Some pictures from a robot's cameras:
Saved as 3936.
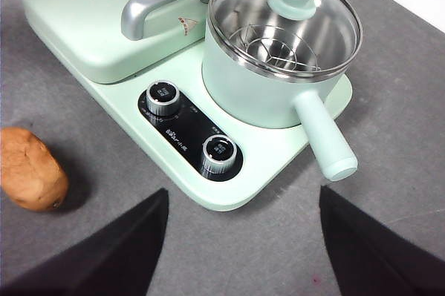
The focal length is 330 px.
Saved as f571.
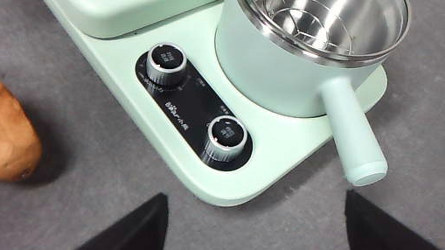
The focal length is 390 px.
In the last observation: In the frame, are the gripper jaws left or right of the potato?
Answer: right
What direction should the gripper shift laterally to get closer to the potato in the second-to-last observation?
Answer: left
